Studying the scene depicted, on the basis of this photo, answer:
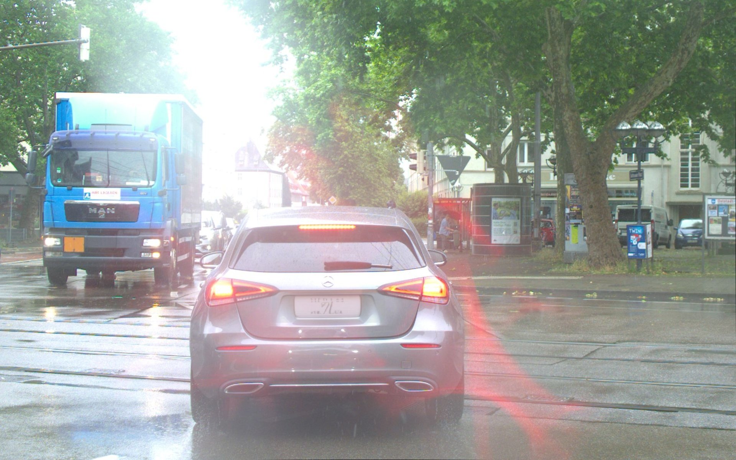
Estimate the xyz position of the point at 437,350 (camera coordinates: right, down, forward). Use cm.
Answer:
(43, 75, 787)

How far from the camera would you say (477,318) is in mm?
7879

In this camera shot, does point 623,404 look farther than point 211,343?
Yes

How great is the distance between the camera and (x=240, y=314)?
25.8 feet

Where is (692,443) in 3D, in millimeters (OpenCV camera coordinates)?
(2033, 1350, 8167)

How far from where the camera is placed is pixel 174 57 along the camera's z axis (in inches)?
2822

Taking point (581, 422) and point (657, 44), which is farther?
point (657, 44)

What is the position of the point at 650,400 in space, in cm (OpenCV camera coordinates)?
(215, 131, 992)

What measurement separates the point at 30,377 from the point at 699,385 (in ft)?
18.3

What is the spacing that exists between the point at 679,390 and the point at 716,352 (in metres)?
3.10

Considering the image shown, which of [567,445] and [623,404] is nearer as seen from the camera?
[567,445]

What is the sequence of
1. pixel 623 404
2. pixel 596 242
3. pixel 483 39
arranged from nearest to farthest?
pixel 623 404 → pixel 596 242 → pixel 483 39

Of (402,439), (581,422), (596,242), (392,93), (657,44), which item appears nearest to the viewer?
(402,439)

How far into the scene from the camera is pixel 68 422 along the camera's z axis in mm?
8703

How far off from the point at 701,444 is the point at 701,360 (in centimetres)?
452

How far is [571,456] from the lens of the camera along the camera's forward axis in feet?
25.5

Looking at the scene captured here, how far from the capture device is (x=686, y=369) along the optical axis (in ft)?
38.8

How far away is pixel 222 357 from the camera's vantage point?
7813 millimetres

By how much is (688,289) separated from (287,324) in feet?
66.6

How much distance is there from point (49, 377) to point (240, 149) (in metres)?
4.28

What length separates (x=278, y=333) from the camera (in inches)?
311

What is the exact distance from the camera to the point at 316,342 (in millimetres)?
7899

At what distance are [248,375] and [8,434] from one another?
5.63 ft
